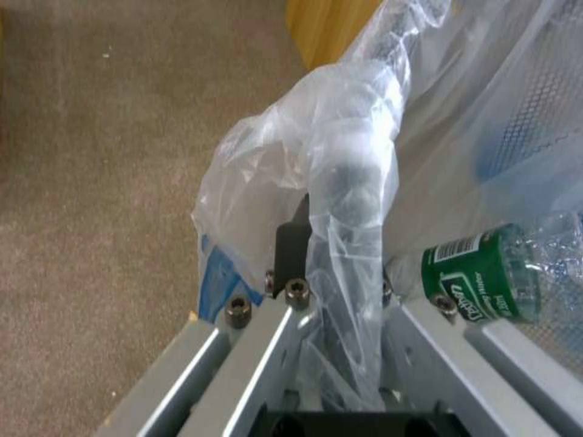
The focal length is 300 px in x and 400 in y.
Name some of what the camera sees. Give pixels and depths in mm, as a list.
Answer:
- plastic bottle (486, 274): 181 mm

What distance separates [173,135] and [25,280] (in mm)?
298

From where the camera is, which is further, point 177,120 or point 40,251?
point 177,120

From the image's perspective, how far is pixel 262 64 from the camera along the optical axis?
76.7 centimetres

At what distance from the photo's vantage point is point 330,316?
9.8cm

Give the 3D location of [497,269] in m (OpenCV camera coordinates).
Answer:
(0.123, 0.022, 0.177)

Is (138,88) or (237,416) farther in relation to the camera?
(138,88)

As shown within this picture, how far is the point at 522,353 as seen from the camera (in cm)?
7.4

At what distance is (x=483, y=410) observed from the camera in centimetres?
6.2

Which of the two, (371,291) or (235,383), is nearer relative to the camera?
(235,383)

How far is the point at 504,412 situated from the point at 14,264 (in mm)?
574

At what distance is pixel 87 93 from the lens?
575 millimetres

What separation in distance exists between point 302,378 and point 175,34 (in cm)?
77.6

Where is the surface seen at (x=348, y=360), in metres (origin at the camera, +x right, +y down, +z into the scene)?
(0.018, 0.034, 0.095)

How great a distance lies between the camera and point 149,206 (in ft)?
1.710

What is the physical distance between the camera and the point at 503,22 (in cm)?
15.4

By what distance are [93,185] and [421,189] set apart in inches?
20.62

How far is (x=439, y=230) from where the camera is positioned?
0.213 metres
